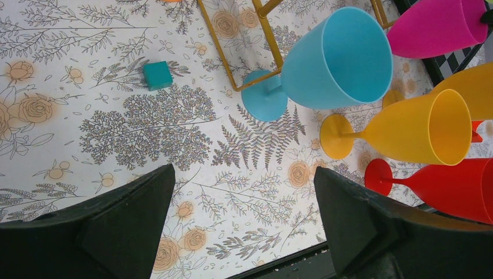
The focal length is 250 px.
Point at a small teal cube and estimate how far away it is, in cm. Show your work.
Location: (156, 70)
Opposite edges: (154, 63), (161, 88)
Apparent span = √((161 - 154)² + (88 - 63)²) = 26 px
Physical span ≈ 2.8 cm
Distance from the camera = focal length × physical span / apparent span = 250 × 2.8 / 26 = 26.9 cm
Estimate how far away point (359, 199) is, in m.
0.093
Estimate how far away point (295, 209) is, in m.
0.374
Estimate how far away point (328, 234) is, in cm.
12.7
